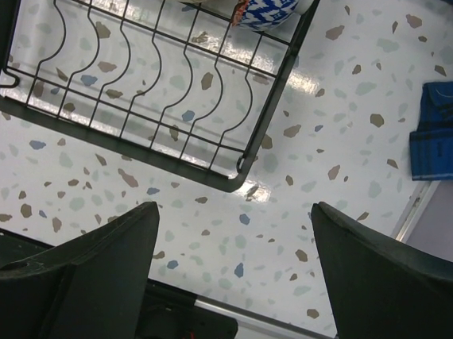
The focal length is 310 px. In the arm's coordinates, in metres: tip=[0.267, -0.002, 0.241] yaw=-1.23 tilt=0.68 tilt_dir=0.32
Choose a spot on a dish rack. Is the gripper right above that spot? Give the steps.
Dish rack: at (141, 75)
Where the gripper would land: (232, 148)
Error right in the picture ≈ -0.104 m
Error up in the picture ≈ 0.084 m
Picture right, in the arm's axes = (cos(yaw), sin(yaw)) = (cos(-1.23), sin(-1.23)) = (0.334, -0.942)
Picture up, in the arm's axes = (-sin(yaw), cos(yaw)) = (0.942, 0.334)
Move = error right × picture right + error up × picture up = -0.104 × (0.334, -0.942) + 0.084 × (0.942, 0.334) = (0.044, 0.126) m
New position = tip + move = (0.267, -0.002) + (0.044, 0.126) = (0.311, 0.124) m
Length of the move = √(0.044² + 0.126²) = 0.133 m
Lined up (within 0.02 m)? 0.133 ≥ 0.02, so no
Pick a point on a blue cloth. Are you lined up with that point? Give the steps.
Blue cloth: at (447, 142)
Where the gripper would land: (232, 148)
Error right in the picture ≈ 0.245 m
Error up in the picture ≈ 0.010 m
Picture right, in the arm's axes = (cos(yaw), sin(yaw)) = (cos(-1.23), sin(-1.23)) = (0.334, -0.942)
Picture up, in the arm's axes = (-sin(yaw), cos(yaw)) = (0.942, 0.334)
Move = error right × picture right + error up × picture up = 0.245 × (0.334, -0.942) + 0.010 × (0.942, 0.334) = (0.091, -0.227) m
New position = tip + move = (0.267, -0.002) + (0.091, -0.227) = (0.358, -0.229) m
Length of the move = √(0.091² + (-0.227)²) = 0.245 m
Lined up (within 0.02 m)? 0.245 ≥ 0.02, so no
